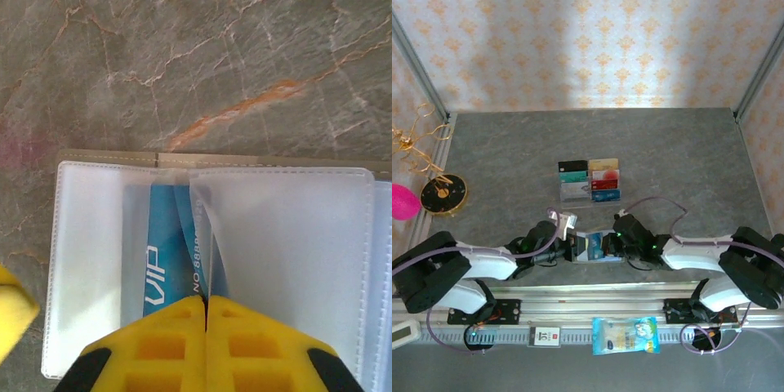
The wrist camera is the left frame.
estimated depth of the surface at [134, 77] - 135 millimetres.
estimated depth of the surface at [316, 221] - 84 millimetres.
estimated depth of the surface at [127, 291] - 125 millimetres.
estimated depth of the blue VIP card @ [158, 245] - 109 millimetres.
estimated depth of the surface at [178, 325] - 73 millimetres.
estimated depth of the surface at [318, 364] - 57 millimetres.
